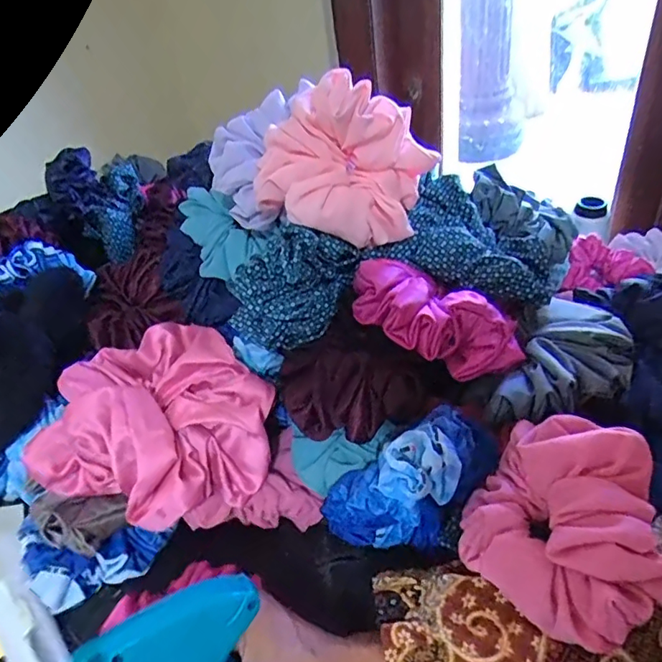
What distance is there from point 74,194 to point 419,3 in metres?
0.497

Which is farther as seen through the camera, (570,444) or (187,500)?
(187,500)

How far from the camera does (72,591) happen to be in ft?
1.284

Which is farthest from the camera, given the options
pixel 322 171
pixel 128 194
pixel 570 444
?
pixel 128 194

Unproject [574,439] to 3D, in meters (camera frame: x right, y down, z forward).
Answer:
(0.138, 0.062, 0.299)

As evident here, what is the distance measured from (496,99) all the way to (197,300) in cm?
214.6

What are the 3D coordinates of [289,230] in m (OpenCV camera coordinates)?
(-0.029, -0.070, 0.371)

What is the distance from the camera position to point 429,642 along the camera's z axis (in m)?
0.291

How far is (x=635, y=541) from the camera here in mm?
265

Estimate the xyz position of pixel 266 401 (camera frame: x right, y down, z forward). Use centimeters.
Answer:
(-4.8, 5.1, 38.6)

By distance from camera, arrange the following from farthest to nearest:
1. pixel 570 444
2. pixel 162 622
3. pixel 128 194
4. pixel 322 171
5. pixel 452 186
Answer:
pixel 128 194, pixel 452 186, pixel 322 171, pixel 570 444, pixel 162 622

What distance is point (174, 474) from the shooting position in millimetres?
347

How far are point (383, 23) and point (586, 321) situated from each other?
52.8 cm

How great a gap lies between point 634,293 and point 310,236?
0.857ft

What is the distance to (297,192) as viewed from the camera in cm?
36.2

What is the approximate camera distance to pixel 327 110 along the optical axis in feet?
1.158

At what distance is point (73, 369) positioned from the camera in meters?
0.393

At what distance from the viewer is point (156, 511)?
34.5 cm

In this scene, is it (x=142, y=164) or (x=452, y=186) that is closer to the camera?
(x=452, y=186)

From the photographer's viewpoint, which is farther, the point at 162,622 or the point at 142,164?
the point at 142,164

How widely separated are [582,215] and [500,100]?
5.480 ft

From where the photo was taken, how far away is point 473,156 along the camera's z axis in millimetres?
2585

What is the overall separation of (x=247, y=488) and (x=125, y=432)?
0.301ft
